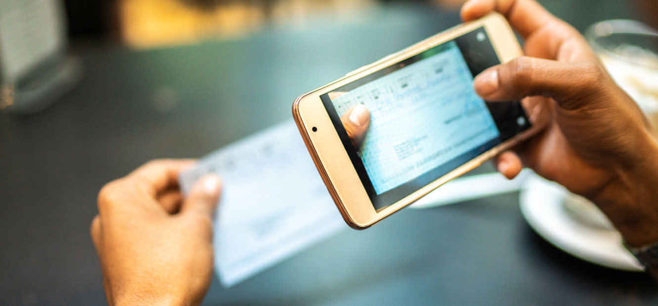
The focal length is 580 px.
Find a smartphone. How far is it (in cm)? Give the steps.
Location: (413, 122)
Edge pixels: (322, 177), (522, 52)
Apparent size = sqrt((522 - 322)^2 + (177 - 52)^2) = 236 px
Actual size ≈ 13.5 cm
Depth = focal length * actual size / apparent size = 580 * 13.5 / 236 = 33.2 cm
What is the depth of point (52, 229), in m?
0.40
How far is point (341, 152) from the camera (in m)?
0.31
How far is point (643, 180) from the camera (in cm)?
34.3
